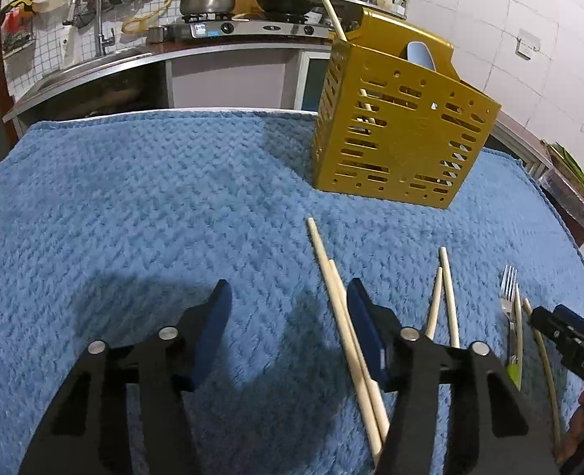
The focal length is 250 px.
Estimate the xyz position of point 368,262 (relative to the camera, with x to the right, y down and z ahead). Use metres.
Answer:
(0.056, 0.019, 0.182)

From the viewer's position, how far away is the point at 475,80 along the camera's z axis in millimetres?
1009

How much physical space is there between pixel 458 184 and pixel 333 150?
0.459ft

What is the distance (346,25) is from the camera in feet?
4.269

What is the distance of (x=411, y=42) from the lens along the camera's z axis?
171 mm

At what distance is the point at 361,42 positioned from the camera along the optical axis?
7.07 inches

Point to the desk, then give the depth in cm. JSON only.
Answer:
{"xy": [123, 215], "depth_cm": 17.4}

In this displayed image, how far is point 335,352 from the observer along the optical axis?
0.136 m

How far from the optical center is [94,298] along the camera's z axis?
127 mm

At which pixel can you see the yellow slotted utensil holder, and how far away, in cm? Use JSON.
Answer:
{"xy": [400, 140], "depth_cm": 18.5}

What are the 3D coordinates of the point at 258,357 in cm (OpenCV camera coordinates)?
(-1.8, 6.6, 12.9)

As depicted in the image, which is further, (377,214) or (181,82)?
(181,82)

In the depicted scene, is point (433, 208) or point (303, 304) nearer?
point (303, 304)

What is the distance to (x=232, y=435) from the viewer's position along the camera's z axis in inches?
3.85

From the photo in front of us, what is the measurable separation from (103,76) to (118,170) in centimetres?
69.5

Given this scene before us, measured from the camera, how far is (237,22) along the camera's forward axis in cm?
70.8

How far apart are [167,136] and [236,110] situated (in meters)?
0.104

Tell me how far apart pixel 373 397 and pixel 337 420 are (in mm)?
24

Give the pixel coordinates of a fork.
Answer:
(509, 293)

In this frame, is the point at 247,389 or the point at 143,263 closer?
the point at 247,389
